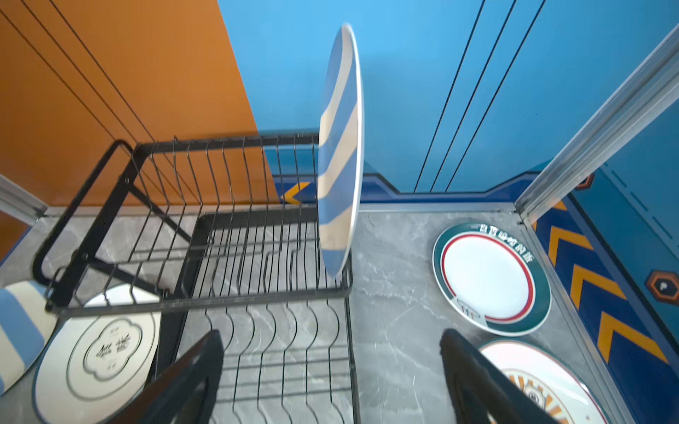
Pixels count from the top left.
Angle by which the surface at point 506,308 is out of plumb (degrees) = 78
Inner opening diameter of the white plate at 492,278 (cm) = 18.4
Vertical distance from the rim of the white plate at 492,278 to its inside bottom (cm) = 1.9
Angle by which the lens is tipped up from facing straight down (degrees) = 35
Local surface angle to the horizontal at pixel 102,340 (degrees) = 2
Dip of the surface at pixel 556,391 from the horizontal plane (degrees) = 14
